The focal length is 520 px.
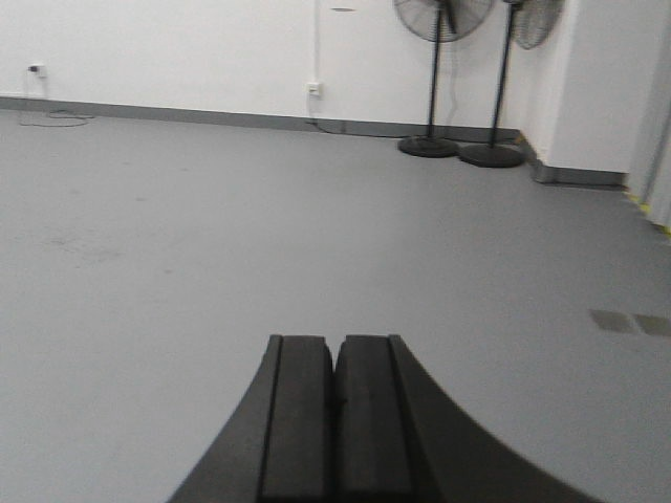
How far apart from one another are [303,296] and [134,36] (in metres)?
2.648

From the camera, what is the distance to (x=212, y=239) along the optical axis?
7.018 feet

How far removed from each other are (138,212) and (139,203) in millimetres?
98

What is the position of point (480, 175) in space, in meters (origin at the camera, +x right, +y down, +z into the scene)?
(0.801, -0.329, 2.900)

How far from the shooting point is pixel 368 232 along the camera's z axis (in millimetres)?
2234

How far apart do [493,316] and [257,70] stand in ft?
8.239

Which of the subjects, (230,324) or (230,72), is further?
(230,72)

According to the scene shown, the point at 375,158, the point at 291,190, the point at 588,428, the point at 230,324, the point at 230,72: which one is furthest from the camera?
the point at 230,72

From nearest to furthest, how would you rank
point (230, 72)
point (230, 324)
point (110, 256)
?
point (230, 324), point (110, 256), point (230, 72)

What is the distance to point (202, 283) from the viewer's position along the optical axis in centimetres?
183.3

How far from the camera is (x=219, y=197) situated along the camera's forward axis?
99.95 inches

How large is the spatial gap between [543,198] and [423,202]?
62.0cm

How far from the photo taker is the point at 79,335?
1551 millimetres

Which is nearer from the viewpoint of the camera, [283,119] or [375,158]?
[375,158]

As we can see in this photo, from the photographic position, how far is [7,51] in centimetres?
370.4

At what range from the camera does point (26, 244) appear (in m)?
2.052

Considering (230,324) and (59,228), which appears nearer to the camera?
(230,324)

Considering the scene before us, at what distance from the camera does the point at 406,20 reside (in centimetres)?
319.3

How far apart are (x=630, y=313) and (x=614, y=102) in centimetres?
131.1

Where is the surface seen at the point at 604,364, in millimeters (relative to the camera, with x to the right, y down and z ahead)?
(761, 369, 1495)

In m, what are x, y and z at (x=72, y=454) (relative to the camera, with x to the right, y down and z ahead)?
(-0.589, 0.492, 1.175)

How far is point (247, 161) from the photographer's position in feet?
9.941

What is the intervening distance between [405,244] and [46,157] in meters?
2.177
